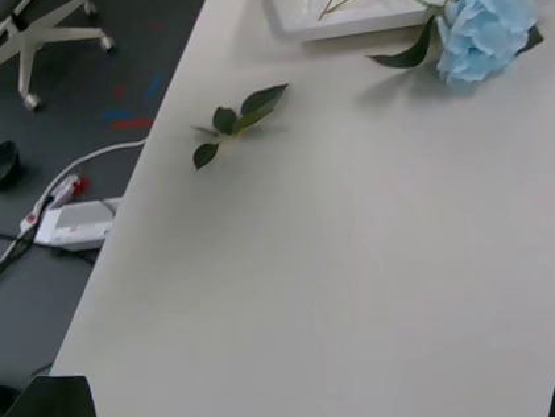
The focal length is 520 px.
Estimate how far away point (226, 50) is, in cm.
75.5
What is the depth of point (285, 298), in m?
0.474
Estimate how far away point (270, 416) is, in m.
0.410
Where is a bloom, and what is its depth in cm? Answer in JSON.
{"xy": [495, 13], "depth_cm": 53.6}
